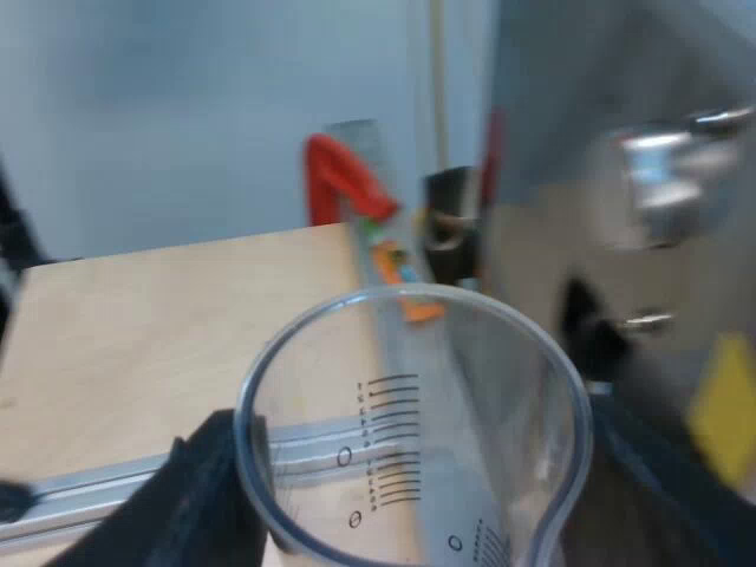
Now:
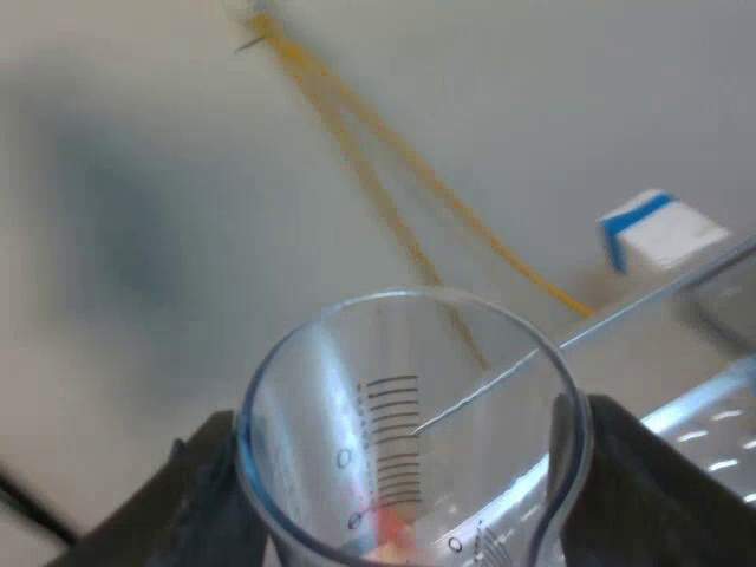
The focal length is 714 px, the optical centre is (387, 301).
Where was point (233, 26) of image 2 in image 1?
out of view
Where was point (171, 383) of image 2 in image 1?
[111, 80]
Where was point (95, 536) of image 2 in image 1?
on the gripper
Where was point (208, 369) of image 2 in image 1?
[155, 81]
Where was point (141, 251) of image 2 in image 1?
out of view
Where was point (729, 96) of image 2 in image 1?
[753, 4]
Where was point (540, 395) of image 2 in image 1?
moved
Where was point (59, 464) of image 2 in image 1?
out of view
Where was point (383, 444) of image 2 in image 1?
moved
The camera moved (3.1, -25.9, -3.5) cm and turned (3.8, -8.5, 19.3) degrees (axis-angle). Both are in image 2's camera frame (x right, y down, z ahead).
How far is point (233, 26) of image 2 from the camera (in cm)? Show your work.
Match in image 1: out of view, so can't triangulate
Depth ≈ 89.5 cm
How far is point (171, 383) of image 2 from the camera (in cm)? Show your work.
Match in image 1: (111, 80)
Lens distortion: small
Without the rotation = (111, 80) rotated by (-3.8, 8.5, -19.3) degrees = (183, 219)
Disparity in y = 219 − 383 = -164 px
Pixels from centre = 219 − 301 = -82 px
Depth = (focal length × move down − pixels from centre × move ahead) ÷ disparity = (714 × (-25.9) − (-82) × (-3.5)) ÷ (-164) = (-18492.6 − 287) ÷ (-164) = -18779.6 ÷ (-164) = 114.5 cm
